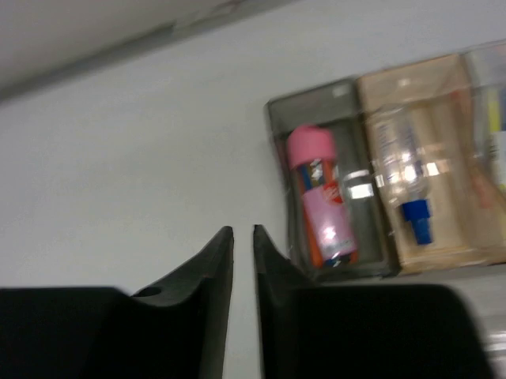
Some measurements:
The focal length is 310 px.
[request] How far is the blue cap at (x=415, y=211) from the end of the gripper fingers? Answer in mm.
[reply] 180
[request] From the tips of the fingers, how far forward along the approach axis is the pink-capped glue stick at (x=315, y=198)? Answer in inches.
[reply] 3.3
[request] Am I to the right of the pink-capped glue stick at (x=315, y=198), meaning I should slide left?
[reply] No
